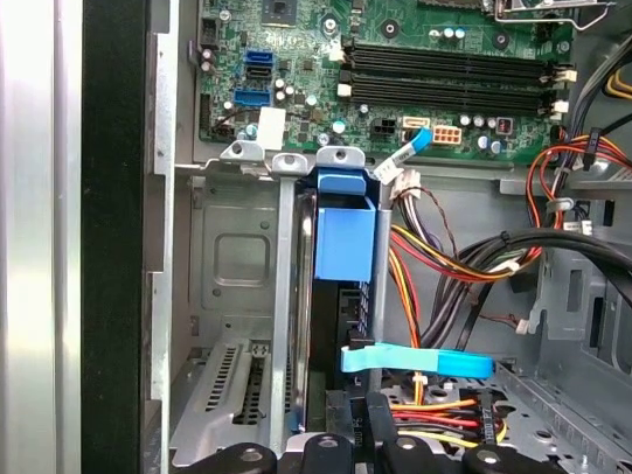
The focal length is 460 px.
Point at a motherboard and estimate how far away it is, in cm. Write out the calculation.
Position in the image: (375, 43)
Edge pixels: (199, 55), (568, 55)
Size in pixels = 568 - 199 = 369 px
True size ~ 24.3 cm
Distance from the camera = focal length * true size / size in pixels = 460 * 24.3 / 369 = 30.3 cm
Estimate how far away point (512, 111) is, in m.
0.30
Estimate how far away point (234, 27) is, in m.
0.29
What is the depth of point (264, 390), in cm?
24.2
